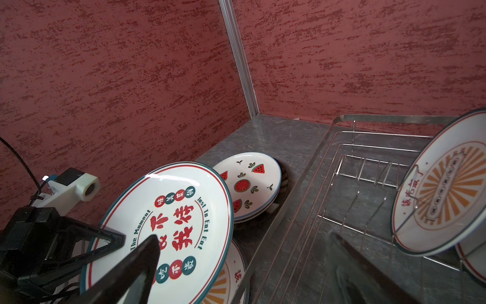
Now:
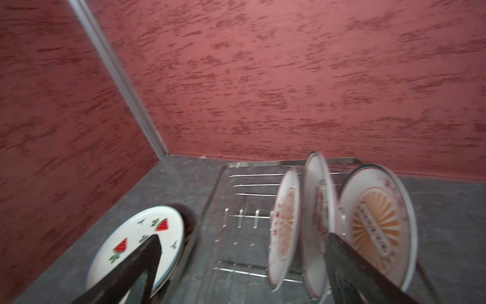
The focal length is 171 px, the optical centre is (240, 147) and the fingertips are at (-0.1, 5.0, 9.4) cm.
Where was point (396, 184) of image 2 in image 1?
out of view
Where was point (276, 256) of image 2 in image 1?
[414, 223]
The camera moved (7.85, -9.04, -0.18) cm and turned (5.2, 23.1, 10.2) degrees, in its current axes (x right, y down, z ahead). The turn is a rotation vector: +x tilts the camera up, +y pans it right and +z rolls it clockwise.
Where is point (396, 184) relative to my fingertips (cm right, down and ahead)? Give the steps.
Match in image 1: out of view, so can't triangulate
Depth ≈ 21.4 cm
Right of the camera ≈ 19.6 cm
Down from the camera ≈ 4.3 cm
From the fingertips = (right, down, depth) − fingertips = (19.6, 4.3, 21.4) − (-0.1, 5.0, 9.4) = (19.7, -0.7, 12.0) cm
Between the fingers? no
